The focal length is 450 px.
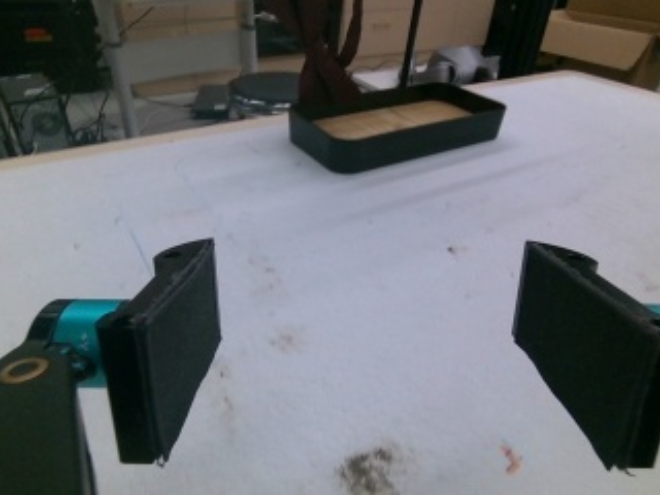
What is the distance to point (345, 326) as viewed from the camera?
227 millimetres

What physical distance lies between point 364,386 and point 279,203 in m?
0.165

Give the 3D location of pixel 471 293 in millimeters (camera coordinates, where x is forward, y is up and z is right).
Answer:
(253, -26, 79)

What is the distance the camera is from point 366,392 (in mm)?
196

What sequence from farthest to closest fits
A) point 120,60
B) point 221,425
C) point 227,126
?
point 120,60 > point 227,126 > point 221,425

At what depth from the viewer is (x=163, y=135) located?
414 millimetres

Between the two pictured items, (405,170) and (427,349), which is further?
(405,170)

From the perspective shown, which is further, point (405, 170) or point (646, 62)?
point (646, 62)

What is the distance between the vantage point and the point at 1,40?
7.037 ft

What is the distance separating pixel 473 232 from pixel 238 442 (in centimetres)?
20.6

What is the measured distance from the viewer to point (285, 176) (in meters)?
0.358

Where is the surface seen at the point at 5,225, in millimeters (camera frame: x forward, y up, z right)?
(285, 14, -211)

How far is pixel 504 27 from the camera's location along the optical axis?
3312 mm

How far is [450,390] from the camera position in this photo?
0.652 feet

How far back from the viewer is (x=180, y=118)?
220.2 centimetres

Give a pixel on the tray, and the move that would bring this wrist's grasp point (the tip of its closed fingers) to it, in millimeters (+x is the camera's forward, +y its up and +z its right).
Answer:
[401,145], offset (264, 93, 52)

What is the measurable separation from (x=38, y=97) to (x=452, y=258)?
1.552m

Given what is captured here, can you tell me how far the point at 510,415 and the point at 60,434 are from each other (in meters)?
0.183
